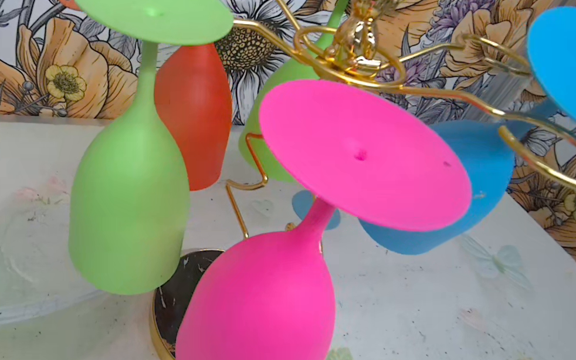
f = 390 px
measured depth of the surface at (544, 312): 64.0 centimeters.
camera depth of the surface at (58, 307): 35.5 centimeters.
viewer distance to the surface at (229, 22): 18.7 centimeters.
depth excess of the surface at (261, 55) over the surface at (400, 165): 51.7 centimeters.
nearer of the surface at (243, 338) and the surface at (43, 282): The surface at (243, 338).
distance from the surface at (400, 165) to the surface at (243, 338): 10.0 centimeters.
